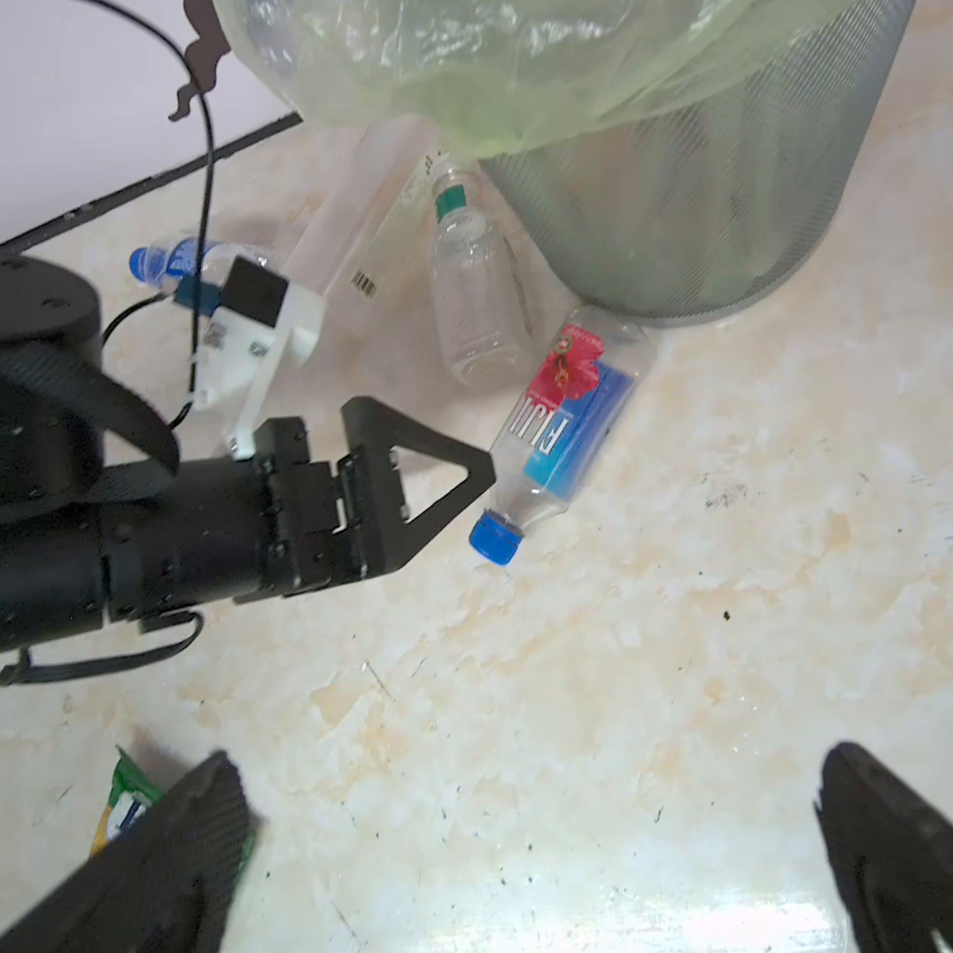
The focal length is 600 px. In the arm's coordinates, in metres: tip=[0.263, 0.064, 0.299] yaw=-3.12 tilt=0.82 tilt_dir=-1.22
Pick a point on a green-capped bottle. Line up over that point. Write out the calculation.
Green-capped bottle: pixel (475, 301)
Going straight down, the gripper lands at: (685, 671)
Gap right in the picture ≈ -0.114 m
Gap up in the picture ≈ 0.220 m
Picture right, in the arm's axes = (cos(yaw), sin(yaw)) = (cos(-3.12), sin(-3.12)) = (-1.000, -0.022)
Picture up, in the arm's axes = (-sin(yaw), cos(yaw)) = (0.022, -1.000)
Move = gap right × picture right + gap up × picture up = -0.114 × (-1.000, -0.022) + 0.220 × (0.022, -1.000) = (0.119, -0.217) m
New position = tip + move = (0.263, 0.064) + (0.119, -0.217) = (0.382, -0.153) m
Distance to move = √(0.119² + (-0.217)²) = 0.247 m
Lined up already (within 0.02 m)? 0.247 ≥ 0.02, so no
